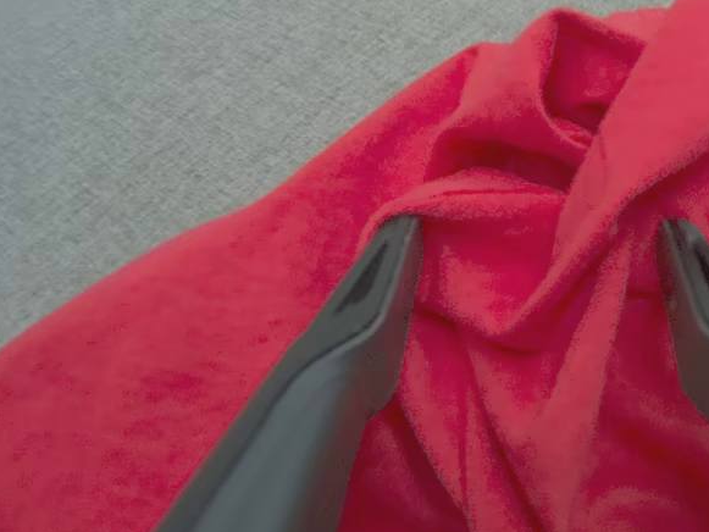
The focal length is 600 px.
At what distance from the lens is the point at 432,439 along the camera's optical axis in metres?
0.10

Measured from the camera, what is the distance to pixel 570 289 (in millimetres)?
92

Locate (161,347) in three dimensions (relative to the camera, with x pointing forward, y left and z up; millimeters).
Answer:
(114, 31, -13)

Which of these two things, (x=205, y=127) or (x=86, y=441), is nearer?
(x=86, y=441)

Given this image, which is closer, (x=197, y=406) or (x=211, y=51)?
(x=197, y=406)

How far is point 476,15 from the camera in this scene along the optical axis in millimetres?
183

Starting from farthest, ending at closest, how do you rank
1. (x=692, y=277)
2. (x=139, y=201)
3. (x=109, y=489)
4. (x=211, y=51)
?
(x=211, y=51) → (x=139, y=201) → (x=109, y=489) → (x=692, y=277)

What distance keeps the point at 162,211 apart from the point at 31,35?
114 mm

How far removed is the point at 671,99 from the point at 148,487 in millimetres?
104

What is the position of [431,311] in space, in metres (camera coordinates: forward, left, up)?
(0.104, -0.013, -0.008)

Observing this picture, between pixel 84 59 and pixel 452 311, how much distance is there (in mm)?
171

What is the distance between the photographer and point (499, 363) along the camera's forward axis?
0.10 m

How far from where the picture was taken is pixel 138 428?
0.363 feet

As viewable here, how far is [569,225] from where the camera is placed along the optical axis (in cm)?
9.2

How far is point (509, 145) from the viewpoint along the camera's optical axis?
0.326ft

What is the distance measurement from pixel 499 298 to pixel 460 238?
0.01 meters

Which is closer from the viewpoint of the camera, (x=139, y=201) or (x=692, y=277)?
(x=692, y=277)

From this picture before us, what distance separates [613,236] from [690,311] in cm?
1.8

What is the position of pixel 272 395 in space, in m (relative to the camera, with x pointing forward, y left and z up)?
(0.077, 0.009, -0.015)

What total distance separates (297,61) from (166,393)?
0.374ft

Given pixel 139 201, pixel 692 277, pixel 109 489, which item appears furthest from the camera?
pixel 139 201

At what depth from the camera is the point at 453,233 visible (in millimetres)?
102

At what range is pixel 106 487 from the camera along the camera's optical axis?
109mm
